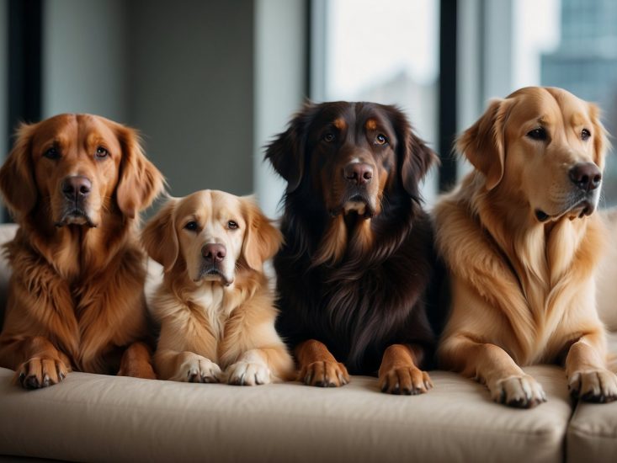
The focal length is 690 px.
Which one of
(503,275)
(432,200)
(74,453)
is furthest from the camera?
(432,200)

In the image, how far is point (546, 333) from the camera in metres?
2.19

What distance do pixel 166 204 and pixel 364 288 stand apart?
2.38ft

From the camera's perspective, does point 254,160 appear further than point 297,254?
Yes

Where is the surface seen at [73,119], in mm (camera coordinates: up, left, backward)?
(375, 783, -2309)

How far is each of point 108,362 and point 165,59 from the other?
3.28 m

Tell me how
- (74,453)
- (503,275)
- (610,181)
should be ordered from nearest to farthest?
1. (74,453)
2. (503,275)
3. (610,181)

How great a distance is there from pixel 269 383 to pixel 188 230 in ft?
1.84

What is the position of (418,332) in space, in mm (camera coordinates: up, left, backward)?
(-324, -356, -2232)

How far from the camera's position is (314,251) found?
2.36 metres

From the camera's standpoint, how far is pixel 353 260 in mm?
2318

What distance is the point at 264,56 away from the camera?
4.87 metres

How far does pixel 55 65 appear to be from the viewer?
4.37 meters

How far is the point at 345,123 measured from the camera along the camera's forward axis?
2.29 metres

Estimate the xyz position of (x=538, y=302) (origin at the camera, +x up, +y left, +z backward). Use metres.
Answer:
(-0.23, -0.74, -2.22)

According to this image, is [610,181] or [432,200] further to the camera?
[610,181]

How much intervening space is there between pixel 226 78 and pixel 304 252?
282 centimetres

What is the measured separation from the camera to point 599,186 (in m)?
2.02

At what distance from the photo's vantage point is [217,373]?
2039mm

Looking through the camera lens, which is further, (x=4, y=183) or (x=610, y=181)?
(x=610, y=181)

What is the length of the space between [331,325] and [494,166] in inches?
29.1

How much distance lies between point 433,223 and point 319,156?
1.58 ft

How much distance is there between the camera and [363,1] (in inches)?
209
